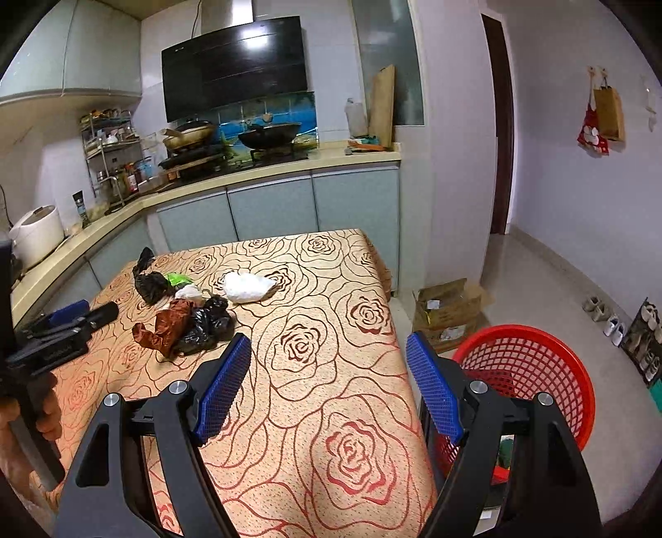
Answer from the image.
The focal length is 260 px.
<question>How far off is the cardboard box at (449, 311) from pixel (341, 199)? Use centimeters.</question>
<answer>The real-world distance between pixel (341, 199) and the cardboard box at (449, 311) is approximately 64.0 centimetres.</answer>
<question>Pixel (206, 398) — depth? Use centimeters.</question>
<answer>The camera sees pixel (206, 398) at a depth of 7.0 centimetres.</answer>
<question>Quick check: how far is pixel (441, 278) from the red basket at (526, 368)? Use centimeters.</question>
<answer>A straight line from pixel (441, 278) to the red basket at (526, 368) would be 79.0 centimetres long.</answer>
